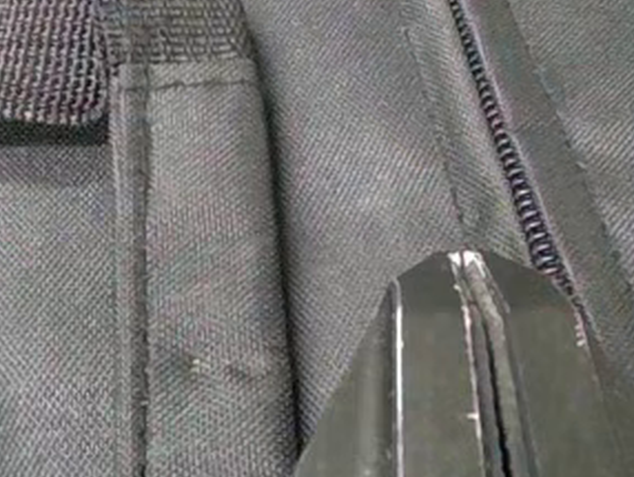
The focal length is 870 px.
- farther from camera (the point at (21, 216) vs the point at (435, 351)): The point at (21, 216)
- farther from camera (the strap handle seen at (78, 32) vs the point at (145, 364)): The strap handle seen at (78, 32)
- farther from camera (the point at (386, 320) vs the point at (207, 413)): The point at (207, 413)
